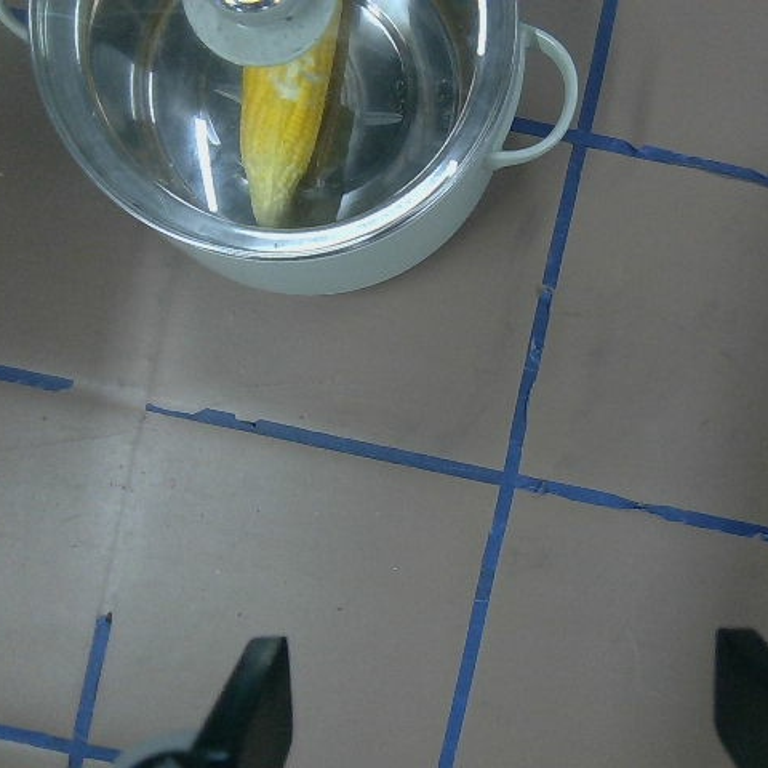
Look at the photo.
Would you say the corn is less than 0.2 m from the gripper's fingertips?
no

